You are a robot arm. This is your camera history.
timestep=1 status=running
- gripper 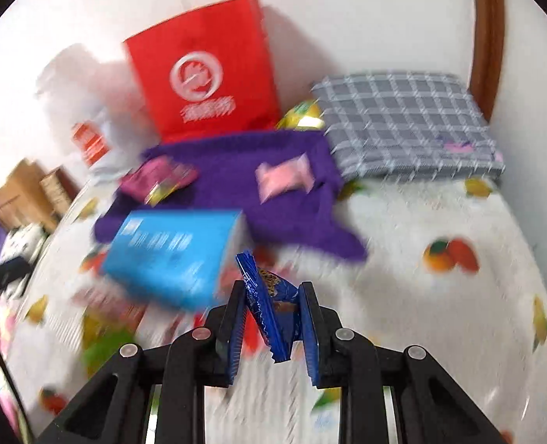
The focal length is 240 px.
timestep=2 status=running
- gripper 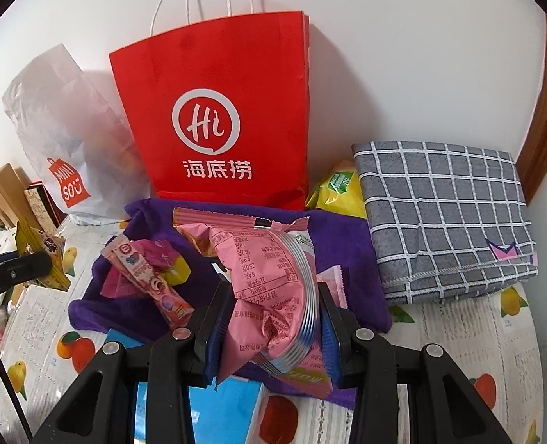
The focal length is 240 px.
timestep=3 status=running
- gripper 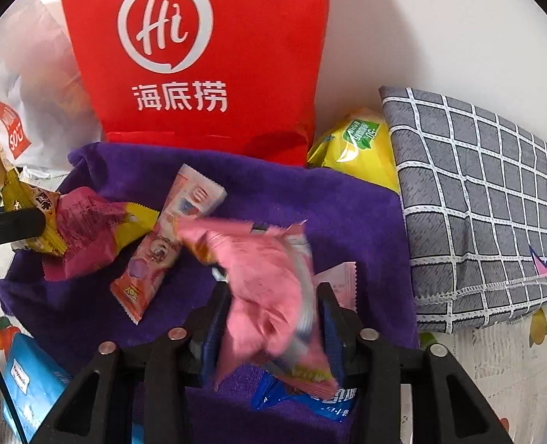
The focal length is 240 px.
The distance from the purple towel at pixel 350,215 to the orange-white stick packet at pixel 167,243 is 14 centimetres.
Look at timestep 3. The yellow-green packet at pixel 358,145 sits 20 centimetres from the camera.
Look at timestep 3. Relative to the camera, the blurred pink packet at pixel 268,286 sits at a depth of 9 centimetres.
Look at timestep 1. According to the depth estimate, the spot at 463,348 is 15 centimetres from the camera.
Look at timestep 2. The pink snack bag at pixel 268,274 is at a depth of 9 centimetres.
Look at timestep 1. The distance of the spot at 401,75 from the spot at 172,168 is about 45 centimetres.
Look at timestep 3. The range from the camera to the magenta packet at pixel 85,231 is 14 centimetres.
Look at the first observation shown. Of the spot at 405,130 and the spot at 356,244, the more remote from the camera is the spot at 405,130.
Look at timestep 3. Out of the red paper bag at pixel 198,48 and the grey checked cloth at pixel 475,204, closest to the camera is the red paper bag.
